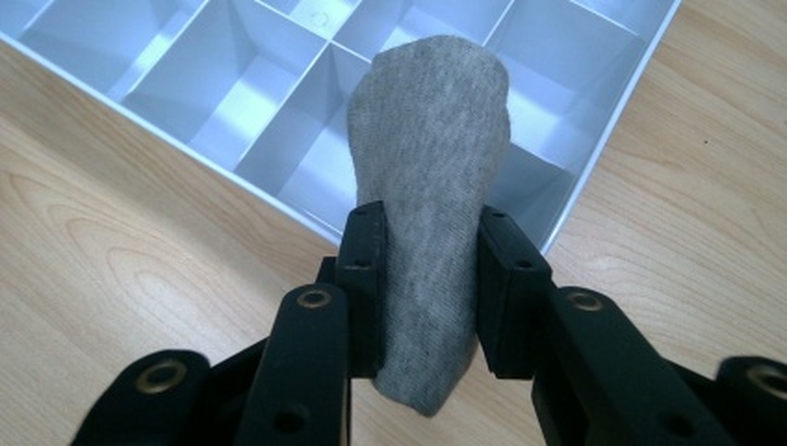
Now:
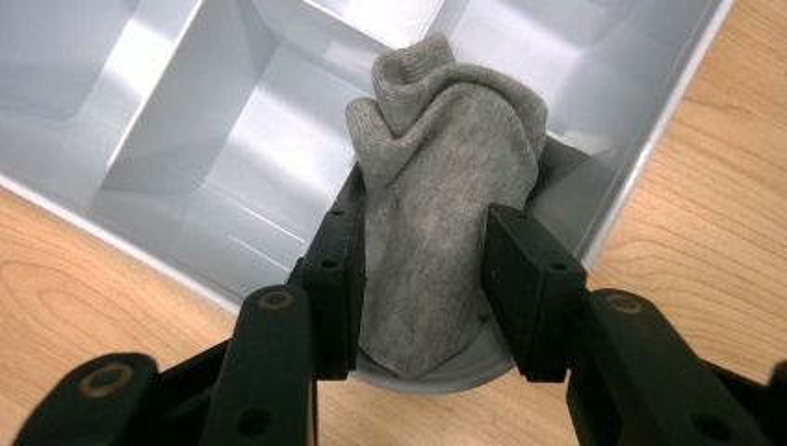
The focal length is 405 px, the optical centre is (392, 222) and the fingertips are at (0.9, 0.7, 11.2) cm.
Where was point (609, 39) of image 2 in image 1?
[576, 110]
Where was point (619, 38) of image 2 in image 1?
[581, 106]
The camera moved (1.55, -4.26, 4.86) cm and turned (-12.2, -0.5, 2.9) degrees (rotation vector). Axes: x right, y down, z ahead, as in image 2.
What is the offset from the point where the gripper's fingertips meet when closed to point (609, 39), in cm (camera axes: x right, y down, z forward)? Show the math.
In image 1: (576, 110)
Lens distortion: small
With the camera's turn undone = (576, 110) rotated by (12.2, 0.5, -2.9) degrees = (589, -2)
Parallax in y = -2 - 39 = -41 px
Pixels from centre = -2 - 222 = -224 px
Depth = (focal length * move down - pixels from centre * move ahead) / parallax = (405 * (-4.26) - (-224) * 4.86) / (-41) = (-1725.3 - (-1088.64)) / (-41) = -636.66 / (-41) = 15.5 cm
Right of the camera = (x - centre x) * depth / focal length = (609 - 392) * 15.5 / 405 = 8.3 cm
Down from the camera = (y - centre y) * depth / focal length = (39 - 222) * 15.5 / 405 = -7.0 cm
Offset = (right, down, depth) - fingertips = (8.3, -7.0, 15.5) - (0.9, 0.7, 11.2) = (7.4, -7.7, 4.3) cm
Is that point where the fingertips would close? no
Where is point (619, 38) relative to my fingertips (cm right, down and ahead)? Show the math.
In image 1: (581, 106)
Lens distortion: small
With the camera's turn undone = (581, 106) rotated by (12.2, 0.5, -2.9) degrees = (594, -7)
Parallax in y = -7 - 38 = -45 px
Pixels from centre = -7 - 222 = -229 px
Depth = (focal length * move down - pixels from centre * move ahead) / parallax = (405 * (-4.26) - (-229) * 4.86) / (-45) = (-1725.3 - (-1112.94)) / (-45) = -612.36 / (-45) = 13.6 cm
Right of the camera = (x - centre x) * depth / focal length = (619 - 392) * 13.6 / 405 = 7.6 cm
Down from the camera = (y - centre y) * depth / focal length = (38 - 222) * 13.6 / 405 = -6.2 cm
Offset = (right, down, depth) - fingertips = (7.6, -6.2, 13.6) - (0.9, 0.7, 11.2) = (6.7, -6.9, 2.4) cm
Is that point where the fingertips would close? no
